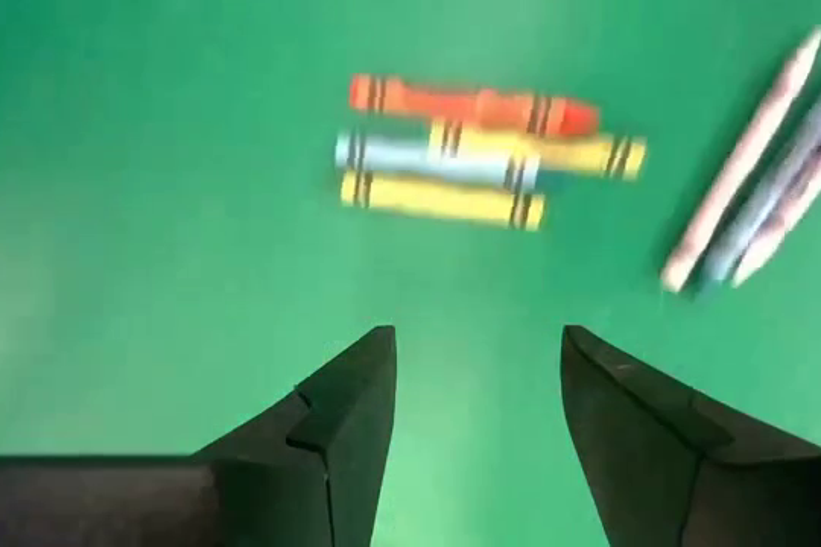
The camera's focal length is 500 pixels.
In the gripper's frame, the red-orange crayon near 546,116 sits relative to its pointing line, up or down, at 1.8 inches up.
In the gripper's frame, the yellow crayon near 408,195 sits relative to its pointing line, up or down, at 0.6 inches up.
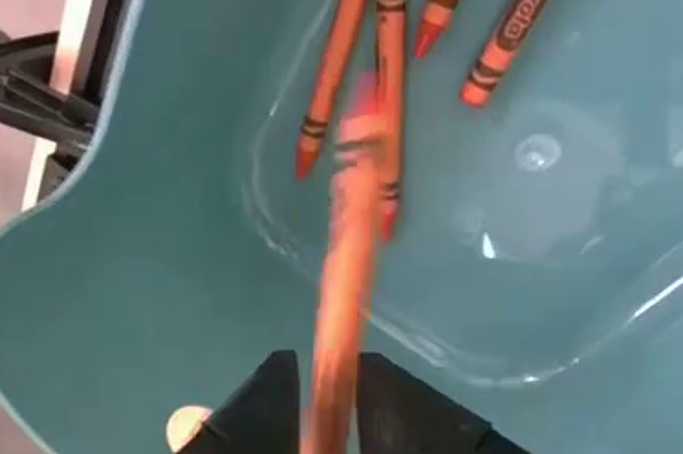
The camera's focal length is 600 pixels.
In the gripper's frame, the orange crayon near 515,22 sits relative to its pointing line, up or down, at 2.6 inches up.
